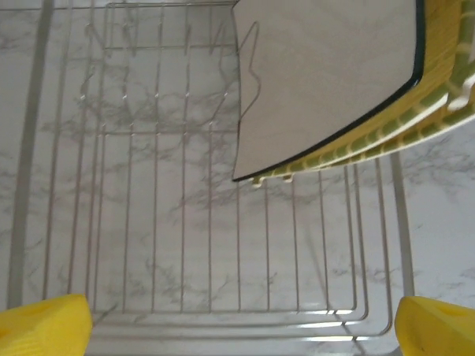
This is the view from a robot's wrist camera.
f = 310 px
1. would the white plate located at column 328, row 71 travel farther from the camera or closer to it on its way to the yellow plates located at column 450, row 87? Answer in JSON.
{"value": "closer"}
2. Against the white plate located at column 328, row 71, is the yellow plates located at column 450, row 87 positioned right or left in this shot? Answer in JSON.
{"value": "right"}
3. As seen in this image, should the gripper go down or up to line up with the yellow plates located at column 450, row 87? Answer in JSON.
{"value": "up"}
